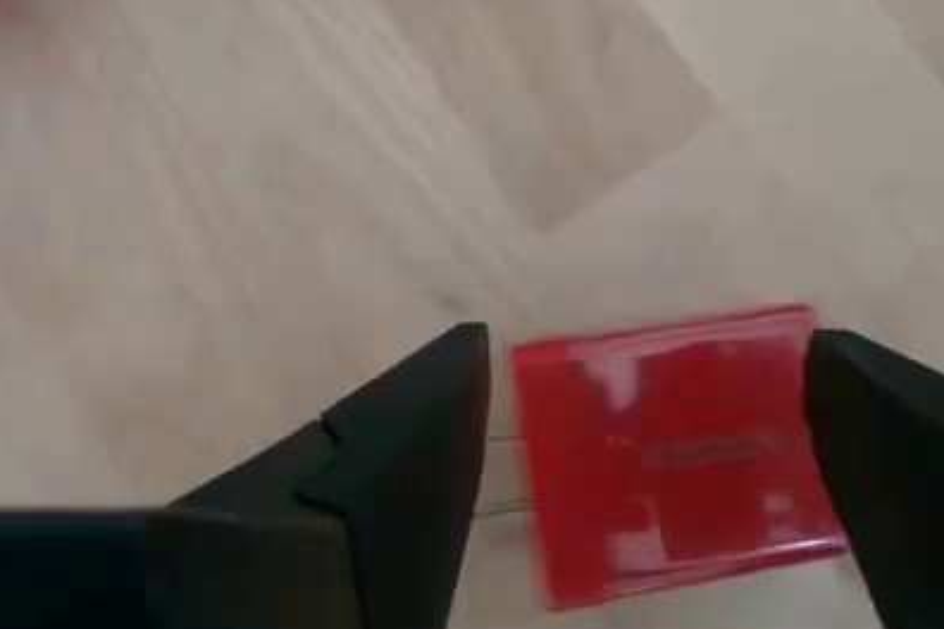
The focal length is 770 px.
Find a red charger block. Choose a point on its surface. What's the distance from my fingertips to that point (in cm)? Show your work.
Where the fingertips would meet: at (643, 349), depth ~ 10.9 cm
Red charger block: at (673, 470), depth ~ 14.2 cm
Forward = object depth - fingertip depth = 14.2 - 10.9 = 3.3 cm
Right of the fingertips ~ 0.9 cm
Down from the fingertips ~ 2.8 cm
Straight-line distance = sqrt(forward**2 + right**2 + down**2) = sqrt(3.3**2 + 0.9**2 + 2.8**2) = 4.4 cm
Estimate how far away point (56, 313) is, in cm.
15.1
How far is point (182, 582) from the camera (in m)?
0.038
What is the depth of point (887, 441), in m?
0.081
